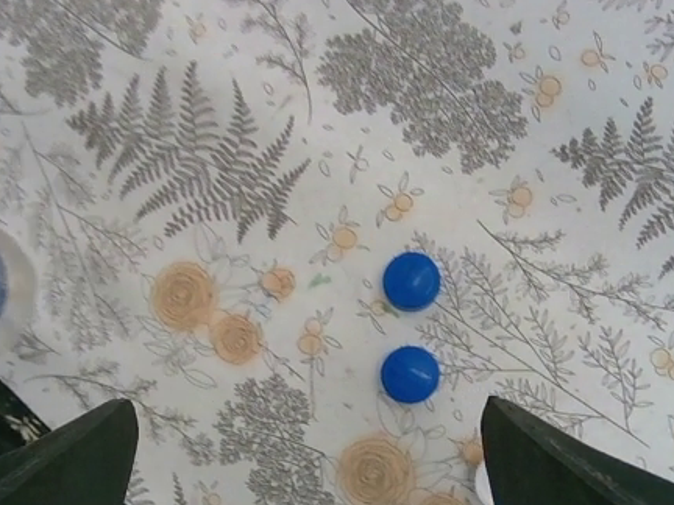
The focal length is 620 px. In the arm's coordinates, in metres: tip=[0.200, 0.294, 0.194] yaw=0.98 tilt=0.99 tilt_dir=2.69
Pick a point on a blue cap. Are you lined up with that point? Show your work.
Blue cap: at (409, 374)
Going straight down, the gripper lands at: (386, 403)
Gap right in the image ~ 0.013 m
Gap up in the image ~ 0.015 m
Image right, in the arm's axes = (cos(yaw), sin(yaw)) = (cos(0.98), sin(0.98)) = (0.557, 0.830)
Image up, in the arm's axes = (-sin(yaw), cos(yaw)) = (-0.830, 0.557)
Move = gap right * image right + gap up * image up = 0.013 * (0.557, 0.830) + 0.015 * (-0.830, 0.557) = (-0.005, 0.019) m
New position = tip + move = (0.200, 0.294) + (-0.005, 0.019) = (0.195, 0.313) m
Distance to move = sqrt((-0.005)**2 + 0.019**2) = 0.01965 m
Lined up (within 0.02 m)? 0.01965 < 0.02, so yes
